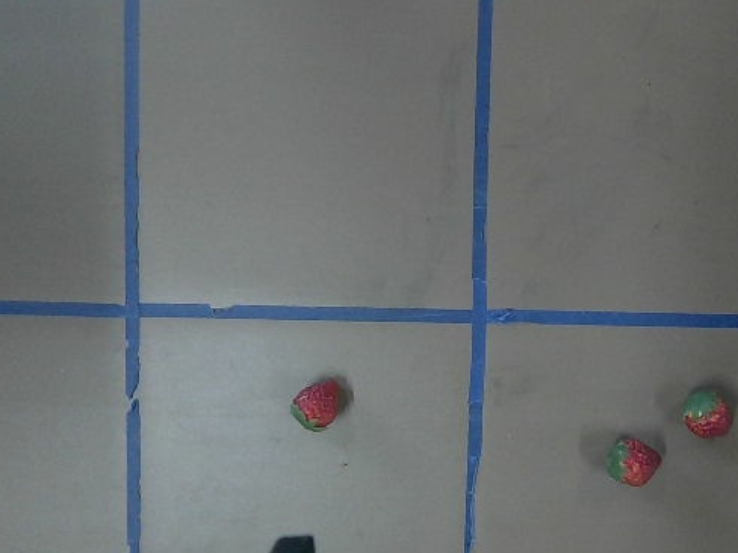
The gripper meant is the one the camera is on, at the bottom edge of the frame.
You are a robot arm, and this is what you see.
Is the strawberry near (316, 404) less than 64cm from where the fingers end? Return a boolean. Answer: true
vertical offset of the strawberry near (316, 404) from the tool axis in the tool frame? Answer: 4.6cm down
